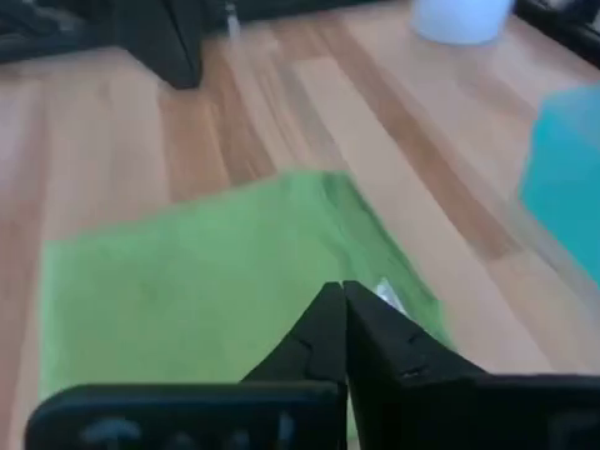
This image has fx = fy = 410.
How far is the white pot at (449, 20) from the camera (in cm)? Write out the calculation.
True size: about 9.2 cm
Opposite edges: (411, 22), (504, 22)
Size in the image = 504 - 411 = 93 px
Distance = focal length * true size / size in the image = 410 * 9.2 / 93 = 40.6 cm
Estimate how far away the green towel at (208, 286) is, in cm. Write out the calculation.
True size: about 21.6 cm
Opposite edges: (41, 318), (400, 251)
Size in the image = sqrt((400 - 41)^2 + (318 - 251)^2) = 365 px
Distance = focal length * true size / size in the image = 410 * 21.6 / 365 = 24.3 cm
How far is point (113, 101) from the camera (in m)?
0.379
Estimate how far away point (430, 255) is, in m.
0.250
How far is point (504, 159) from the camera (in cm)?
30.4
